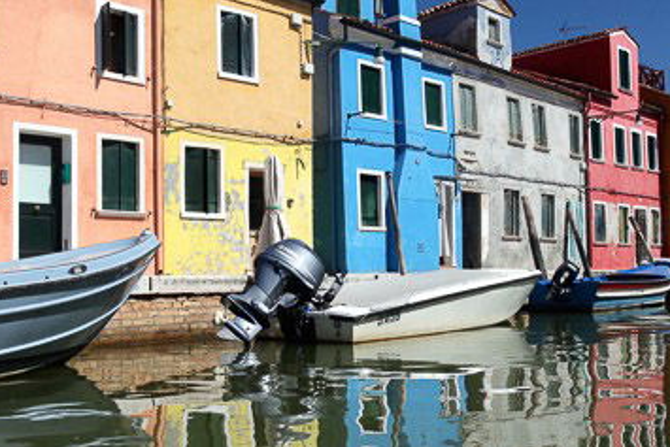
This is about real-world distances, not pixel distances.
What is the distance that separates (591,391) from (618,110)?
24.1 m

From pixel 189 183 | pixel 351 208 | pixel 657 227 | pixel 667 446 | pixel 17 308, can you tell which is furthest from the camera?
pixel 657 227

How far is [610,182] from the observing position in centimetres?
2938

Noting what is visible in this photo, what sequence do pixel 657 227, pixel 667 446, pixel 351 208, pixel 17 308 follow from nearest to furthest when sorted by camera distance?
1. pixel 667 446
2. pixel 17 308
3. pixel 351 208
4. pixel 657 227

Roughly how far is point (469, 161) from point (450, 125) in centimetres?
126

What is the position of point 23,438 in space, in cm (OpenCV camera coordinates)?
(-221, 152, 560)

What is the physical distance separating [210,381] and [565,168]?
67.8 feet

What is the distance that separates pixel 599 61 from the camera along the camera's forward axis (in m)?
29.8

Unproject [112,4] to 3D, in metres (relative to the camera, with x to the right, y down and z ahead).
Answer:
(-3.97, -3.88, 14.61)

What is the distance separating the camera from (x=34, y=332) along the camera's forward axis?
8.16 meters

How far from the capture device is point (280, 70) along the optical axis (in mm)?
17845

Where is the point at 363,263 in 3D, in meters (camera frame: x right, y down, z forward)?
(0.63, 0.92, 18.90)

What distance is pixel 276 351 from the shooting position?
11.7 meters

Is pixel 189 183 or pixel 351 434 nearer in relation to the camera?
pixel 351 434

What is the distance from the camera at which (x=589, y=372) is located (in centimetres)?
938

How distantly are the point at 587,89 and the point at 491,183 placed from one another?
6.93m

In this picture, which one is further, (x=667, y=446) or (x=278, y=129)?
(x=278, y=129)

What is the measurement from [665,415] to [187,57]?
11810 millimetres

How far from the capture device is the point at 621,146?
99.3 ft

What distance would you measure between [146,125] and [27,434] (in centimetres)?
980

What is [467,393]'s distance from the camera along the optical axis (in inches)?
303

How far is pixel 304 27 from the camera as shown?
18.4 meters

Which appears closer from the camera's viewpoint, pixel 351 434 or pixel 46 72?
pixel 351 434
